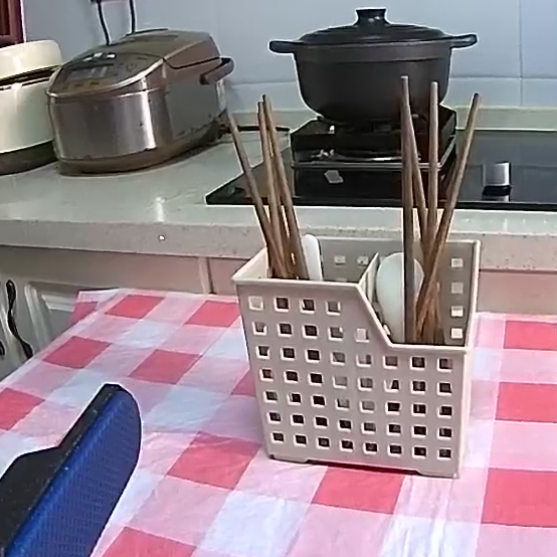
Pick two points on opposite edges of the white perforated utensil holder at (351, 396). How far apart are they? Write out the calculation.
Actual span: about 14.3 cm
Opposite edges: (245, 341), (468, 359)
Span in pixels = sqrt((468 - 245)^2 + (359 - 341)^2) = 224 px
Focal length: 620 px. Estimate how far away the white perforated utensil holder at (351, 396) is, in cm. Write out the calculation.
Distance from the camera = focal length * actual span / span in pixels = 620 * 14.3 / 224 = 39.6 cm
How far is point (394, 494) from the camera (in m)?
0.390
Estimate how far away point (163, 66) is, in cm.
92.7
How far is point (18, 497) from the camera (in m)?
0.074
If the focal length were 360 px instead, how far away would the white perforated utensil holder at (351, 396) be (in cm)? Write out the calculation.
Distance from the camera = focal length * actual span / span in pixels = 360 * 14.3 / 224 = 23.0 cm
